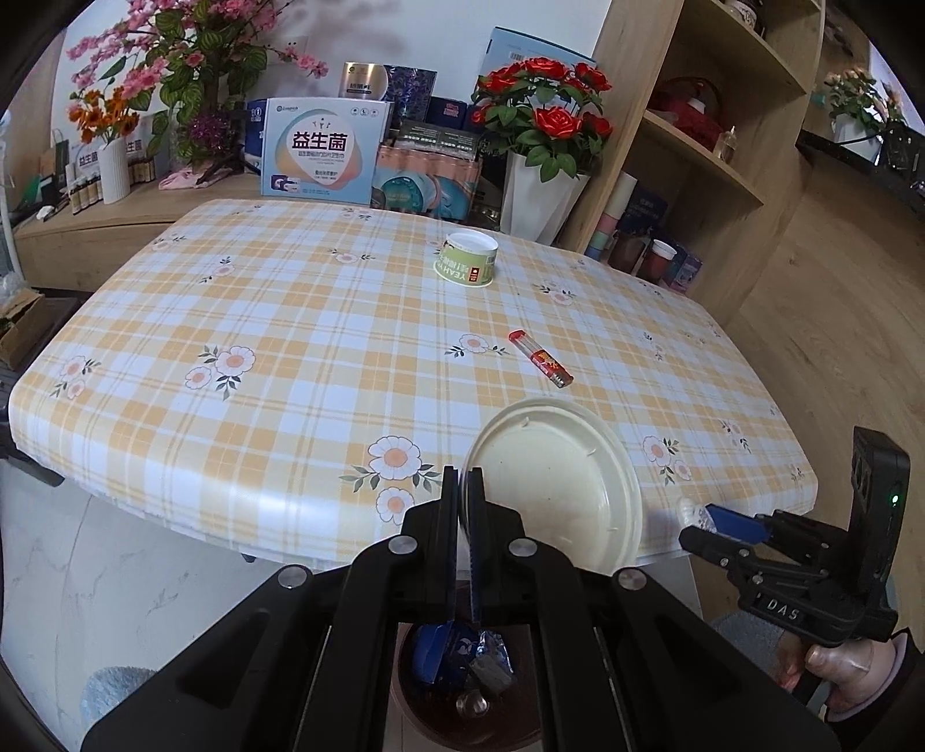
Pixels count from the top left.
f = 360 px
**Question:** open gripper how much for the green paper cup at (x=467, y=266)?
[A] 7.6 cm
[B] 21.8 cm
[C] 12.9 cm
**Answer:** A

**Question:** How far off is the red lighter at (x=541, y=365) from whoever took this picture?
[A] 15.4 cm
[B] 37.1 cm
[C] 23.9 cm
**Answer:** B

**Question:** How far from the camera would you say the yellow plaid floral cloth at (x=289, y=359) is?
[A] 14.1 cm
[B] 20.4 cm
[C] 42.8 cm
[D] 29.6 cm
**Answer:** D

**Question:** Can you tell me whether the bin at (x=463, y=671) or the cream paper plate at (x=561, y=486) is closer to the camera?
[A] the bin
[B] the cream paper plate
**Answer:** B

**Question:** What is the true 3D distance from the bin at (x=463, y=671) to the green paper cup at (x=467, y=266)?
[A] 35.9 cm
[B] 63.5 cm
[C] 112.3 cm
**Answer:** B

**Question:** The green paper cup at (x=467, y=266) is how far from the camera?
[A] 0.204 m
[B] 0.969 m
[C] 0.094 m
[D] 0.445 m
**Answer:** D

